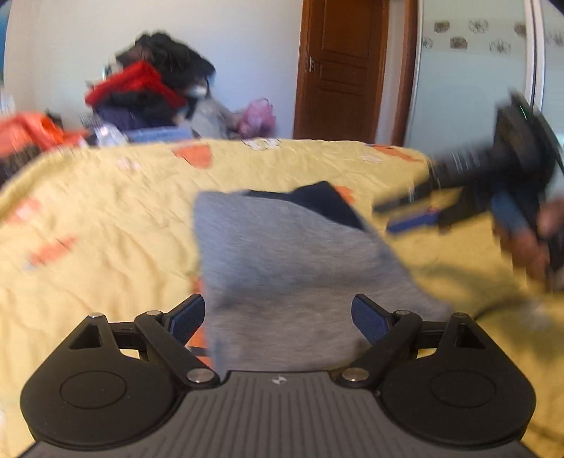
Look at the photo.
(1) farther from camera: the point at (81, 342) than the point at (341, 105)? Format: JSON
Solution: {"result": false}
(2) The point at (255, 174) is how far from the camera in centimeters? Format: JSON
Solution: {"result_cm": 49.1}
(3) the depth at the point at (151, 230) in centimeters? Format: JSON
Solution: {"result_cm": 30.8}
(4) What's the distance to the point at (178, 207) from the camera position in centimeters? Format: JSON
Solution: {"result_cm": 36.3}
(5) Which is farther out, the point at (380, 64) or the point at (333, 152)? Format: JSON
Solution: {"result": "point at (380, 64)"}
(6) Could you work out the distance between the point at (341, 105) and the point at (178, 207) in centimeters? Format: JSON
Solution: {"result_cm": 239.4}
